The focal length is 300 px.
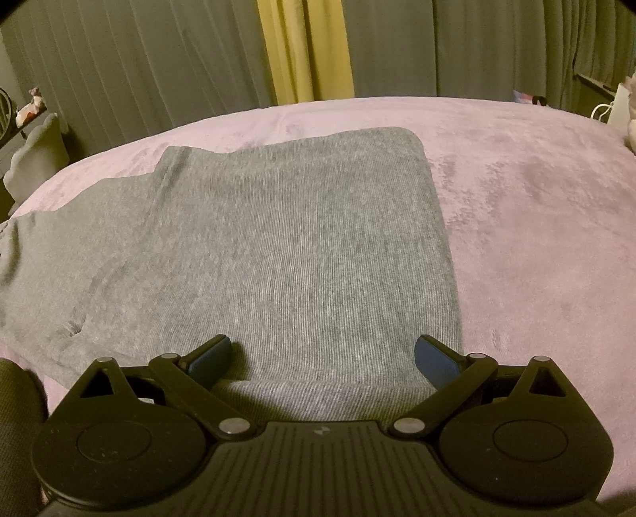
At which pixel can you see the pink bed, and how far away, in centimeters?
(537, 207), 20.8 centimeters

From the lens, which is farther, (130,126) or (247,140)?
(130,126)

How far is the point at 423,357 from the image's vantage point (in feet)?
0.39

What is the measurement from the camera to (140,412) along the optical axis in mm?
54

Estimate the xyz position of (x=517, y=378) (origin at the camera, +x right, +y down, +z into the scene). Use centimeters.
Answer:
(6.4, 3.5, 7.6)

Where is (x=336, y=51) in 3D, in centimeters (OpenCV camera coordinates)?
(6.1, -88.3, 94.0)

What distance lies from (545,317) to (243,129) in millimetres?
438

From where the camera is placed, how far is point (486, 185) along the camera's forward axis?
0.23m

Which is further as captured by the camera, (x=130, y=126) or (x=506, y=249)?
(x=130, y=126)

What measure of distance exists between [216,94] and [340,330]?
4.478 ft

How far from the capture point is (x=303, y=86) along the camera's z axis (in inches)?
41.33

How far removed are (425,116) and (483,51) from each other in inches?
37.61

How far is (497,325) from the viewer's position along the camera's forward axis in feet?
0.51

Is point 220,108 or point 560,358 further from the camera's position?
point 220,108

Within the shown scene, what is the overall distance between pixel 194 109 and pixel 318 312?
4.683ft

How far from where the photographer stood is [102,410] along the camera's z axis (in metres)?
0.05

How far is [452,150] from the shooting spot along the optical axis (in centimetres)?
27.9

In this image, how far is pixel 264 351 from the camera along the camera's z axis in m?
0.16
